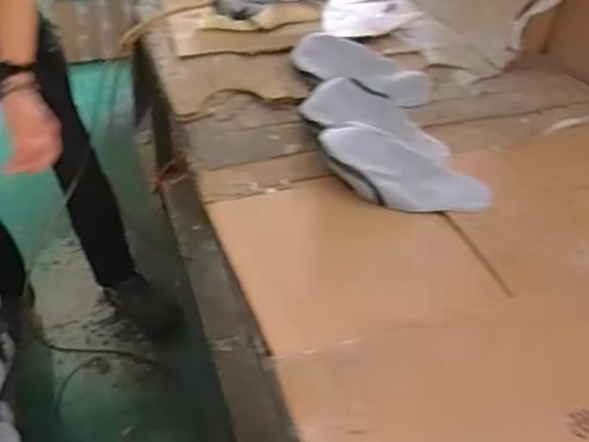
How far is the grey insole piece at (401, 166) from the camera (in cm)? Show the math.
Endpoints: (320, 131), (483, 208)
Actual size ~ 31.1 cm
Apparent size = sqrt((483 - 320)**2 + (208 - 131)**2) = 180 px
Focal length ~ 610 px
Depth = focal length * actual size / apparent size = 610 * 31.1 / 180 = 105.4 cm
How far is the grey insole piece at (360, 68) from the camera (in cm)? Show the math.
Endpoints: (293, 47), (431, 91)
Actual size ~ 30.7 cm
Apparent size = sqrt((431 - 293)**2 + (91 - 47)**2) = 145 px
Depth = focal length * actual size / apparent size = 610 * 30.7 / 145 = 129.2 cm
